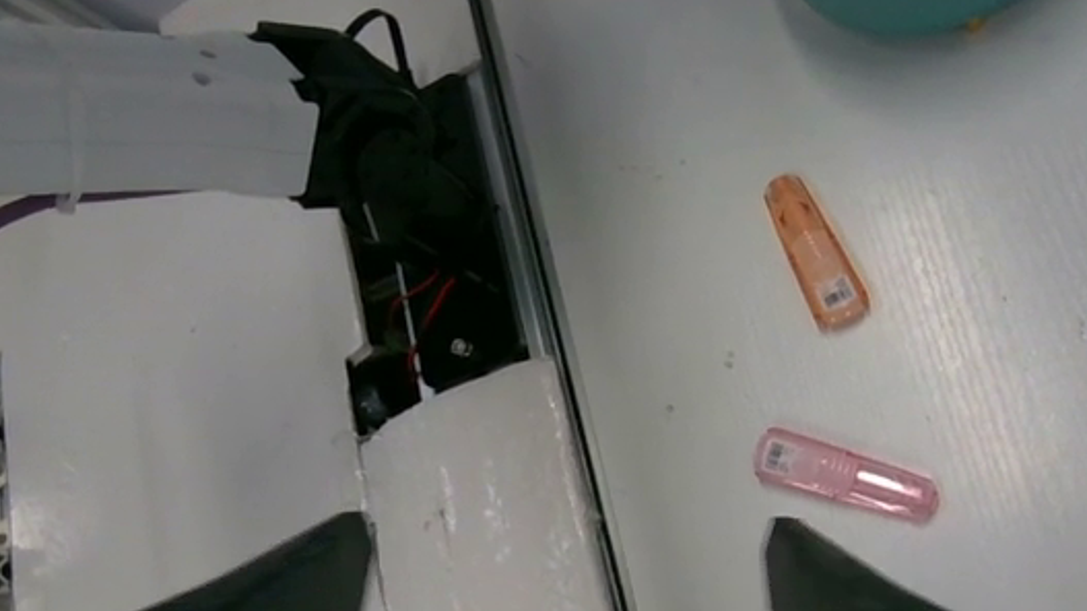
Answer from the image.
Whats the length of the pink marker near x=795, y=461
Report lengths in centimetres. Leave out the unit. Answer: 8.5
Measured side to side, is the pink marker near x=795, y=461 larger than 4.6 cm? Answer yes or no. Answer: No
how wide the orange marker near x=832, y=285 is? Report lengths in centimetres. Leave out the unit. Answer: 2.5
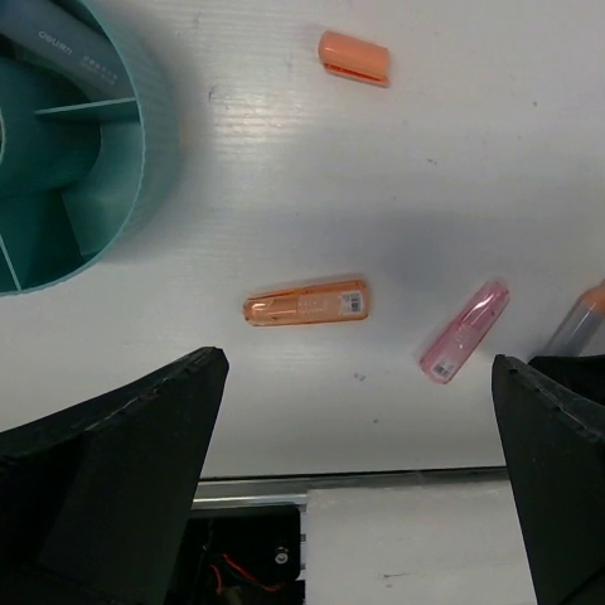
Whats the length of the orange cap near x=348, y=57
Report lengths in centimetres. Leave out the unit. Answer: 4.1
